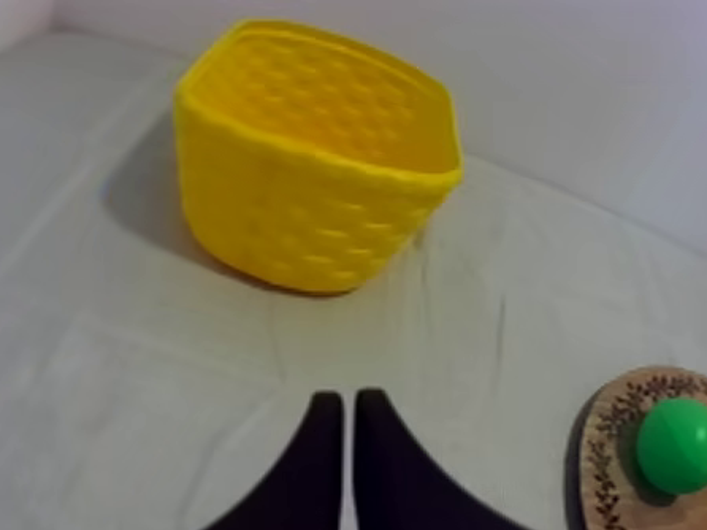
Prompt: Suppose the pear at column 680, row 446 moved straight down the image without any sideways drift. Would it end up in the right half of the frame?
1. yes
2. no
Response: 1

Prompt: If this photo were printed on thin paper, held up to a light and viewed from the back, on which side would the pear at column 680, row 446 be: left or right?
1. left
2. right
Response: 1

